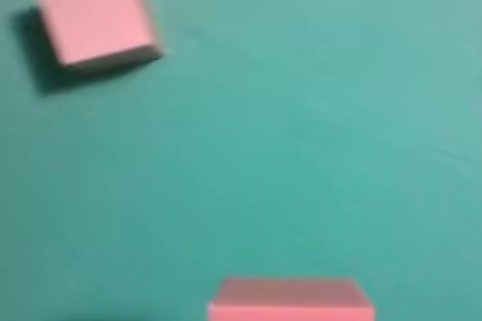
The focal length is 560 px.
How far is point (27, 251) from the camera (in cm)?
22.2
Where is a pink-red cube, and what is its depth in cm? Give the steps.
Location: (98, 23)
Endpoints: (48, 30), (144, 0)
Size in pixels = sqrt((144 - 48)^2 + (30 - 0)^2) = 101 px
True size ≈ 3.3 cm
Distance = focal length * true size / size in pixels = 560 * 3.3 / 101 = 18.3 cm
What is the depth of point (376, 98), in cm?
22.9
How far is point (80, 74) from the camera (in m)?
0.214
